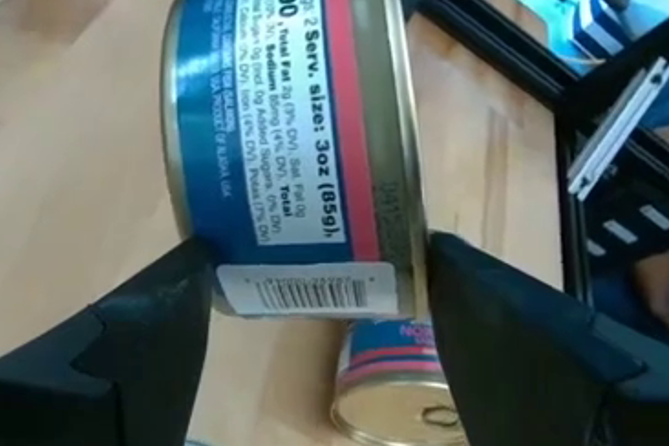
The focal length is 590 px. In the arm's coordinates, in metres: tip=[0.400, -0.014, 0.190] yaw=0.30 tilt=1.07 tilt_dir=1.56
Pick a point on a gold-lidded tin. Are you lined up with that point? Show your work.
Gold-lidded tin: at (289, 125)
Spot straight below the gripper: (319, 262)
Error right in the picture: about -0.015 m
Error up in the picture: about 0.015 m
Picture right, in the arm's axes = (cos(yaw), sin(yaw)) = (cos(0.30), sin(0.30)) = (0.955, 0.296)
Picture up, in the arm's axes = (-sin(yaw), cos(yaw)) = (-0.296, 0.955)
Move = error right * picture right + error up * picture up = -0.015 * (0.955, 0.296) + 0.015 * (-0.296, 0.955) = (-0.019, 0.010) m
Goal = tip + move = (0.400, -0.014) + (-0.019, 0.010) = (0.381, -0.004) m
Length of the move = sqrt((-0.019)^2 + 0.010^2) = 0.021 m
Lined up (within 0.02 m)? 0.021 >= 0.02, so no
